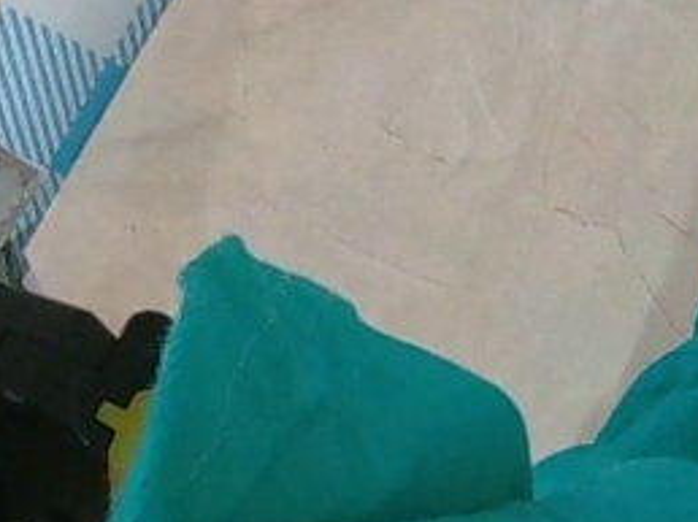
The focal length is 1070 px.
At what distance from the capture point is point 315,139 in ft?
1.73

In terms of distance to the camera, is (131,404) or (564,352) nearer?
(131,404)

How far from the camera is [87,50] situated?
708mm

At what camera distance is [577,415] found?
0.38m

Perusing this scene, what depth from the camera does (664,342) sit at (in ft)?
1.21

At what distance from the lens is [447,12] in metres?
0.49

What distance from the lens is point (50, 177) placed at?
734mm

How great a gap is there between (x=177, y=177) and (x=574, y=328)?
0.915 ft

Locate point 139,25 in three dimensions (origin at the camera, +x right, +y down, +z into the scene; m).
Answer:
(-0.142, -0.158, 0.720)

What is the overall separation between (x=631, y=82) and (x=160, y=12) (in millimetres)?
399

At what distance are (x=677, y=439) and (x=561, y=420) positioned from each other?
7.5 centimetres

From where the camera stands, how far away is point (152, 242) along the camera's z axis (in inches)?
23.42

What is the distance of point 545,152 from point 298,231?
0.431 ft

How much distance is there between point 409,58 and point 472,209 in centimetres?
9.3

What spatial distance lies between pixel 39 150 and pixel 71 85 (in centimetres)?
5.0

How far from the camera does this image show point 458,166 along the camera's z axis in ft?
1.50

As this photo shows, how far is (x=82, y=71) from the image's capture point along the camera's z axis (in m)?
0.71

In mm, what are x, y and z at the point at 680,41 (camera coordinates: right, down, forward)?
(116, -77, 405)

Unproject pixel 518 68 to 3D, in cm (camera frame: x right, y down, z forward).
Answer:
(6.7, -7.7, 45.3)
